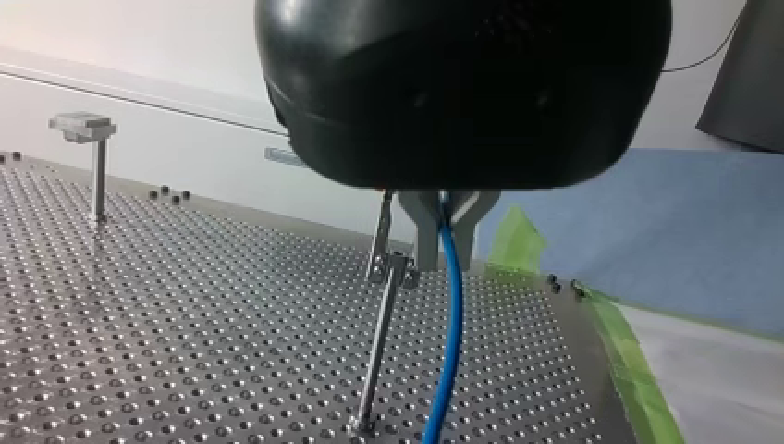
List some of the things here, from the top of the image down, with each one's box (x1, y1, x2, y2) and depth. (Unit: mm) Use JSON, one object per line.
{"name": "grey mounting block", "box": [48, 111, 116, 144], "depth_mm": 539}
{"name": "metal post", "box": [91, 139, 107, 222], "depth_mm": 591}
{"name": "metal post", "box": [366, 191, 394, 283], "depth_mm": 338}
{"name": "green tape", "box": [488, 207, 547, 274], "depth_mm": 767}
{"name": "metal post", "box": [351, 253, 409, 431], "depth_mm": 338}
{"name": "green tape", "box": [581, 287, 684, 444], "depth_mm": 457}

